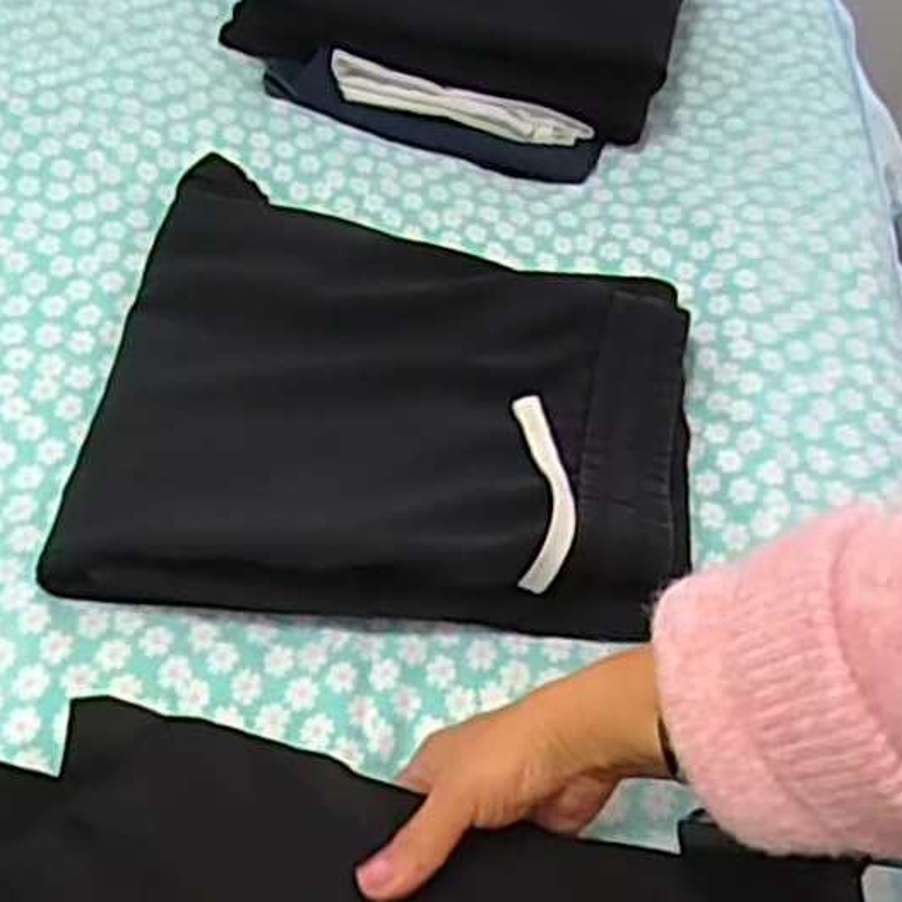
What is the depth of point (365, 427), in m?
0.601
